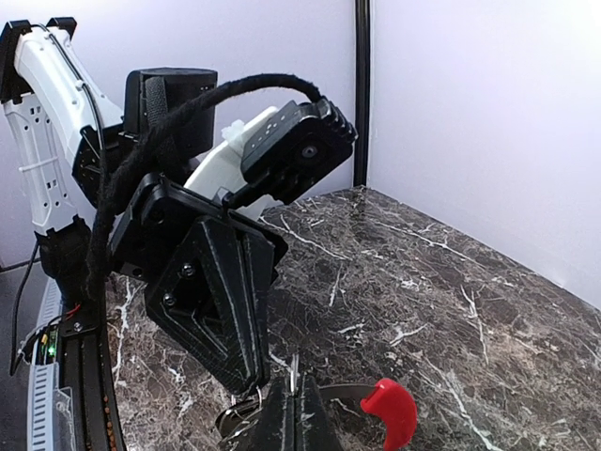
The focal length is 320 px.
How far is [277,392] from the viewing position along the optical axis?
8.1 centimetres

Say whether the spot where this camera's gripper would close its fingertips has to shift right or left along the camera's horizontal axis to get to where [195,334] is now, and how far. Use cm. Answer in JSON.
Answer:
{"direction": "left", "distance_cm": 4.6}

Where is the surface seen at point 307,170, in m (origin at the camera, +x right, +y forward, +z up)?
(0.008, 0.156, 0.027)

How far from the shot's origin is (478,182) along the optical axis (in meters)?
0.607

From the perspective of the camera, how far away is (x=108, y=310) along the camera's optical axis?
445mm

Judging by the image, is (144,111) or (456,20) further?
(456,20)

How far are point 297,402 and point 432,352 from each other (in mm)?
361

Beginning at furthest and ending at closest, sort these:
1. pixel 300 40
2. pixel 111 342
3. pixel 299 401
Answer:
1. pixel 300 40
2. pixel 111 342
3. pixel 299 401

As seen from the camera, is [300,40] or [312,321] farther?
[300,40]

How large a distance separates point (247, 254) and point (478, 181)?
62.7 cm

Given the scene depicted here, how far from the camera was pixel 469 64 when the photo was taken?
0.542 m

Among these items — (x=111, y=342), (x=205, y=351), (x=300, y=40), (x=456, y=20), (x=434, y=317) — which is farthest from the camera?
(x=300, y=40)

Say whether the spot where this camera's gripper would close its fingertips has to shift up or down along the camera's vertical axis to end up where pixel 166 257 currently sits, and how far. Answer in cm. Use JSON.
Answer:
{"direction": "up", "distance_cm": 3.5}

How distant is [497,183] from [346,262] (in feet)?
1.178

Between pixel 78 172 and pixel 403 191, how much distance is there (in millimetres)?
756

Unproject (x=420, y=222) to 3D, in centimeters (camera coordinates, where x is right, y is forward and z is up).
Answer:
(29.3, 69.5, 0.9)

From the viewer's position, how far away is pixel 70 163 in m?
0.241

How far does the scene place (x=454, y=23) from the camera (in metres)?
0.533

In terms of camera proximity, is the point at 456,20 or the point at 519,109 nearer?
the point at 519,109

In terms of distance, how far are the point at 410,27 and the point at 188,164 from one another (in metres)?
0.705

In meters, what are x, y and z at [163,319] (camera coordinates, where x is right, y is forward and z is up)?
(-0.065, 0.150, -0.047)

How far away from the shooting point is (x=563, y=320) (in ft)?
1.227

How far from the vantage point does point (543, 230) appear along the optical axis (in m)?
0.493

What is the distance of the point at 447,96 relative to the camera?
0.617 m

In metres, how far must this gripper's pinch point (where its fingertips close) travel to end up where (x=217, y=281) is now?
0.060

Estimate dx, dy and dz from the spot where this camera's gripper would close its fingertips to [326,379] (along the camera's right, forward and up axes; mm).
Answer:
(40, 253, -126)

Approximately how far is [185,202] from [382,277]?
0.434 m
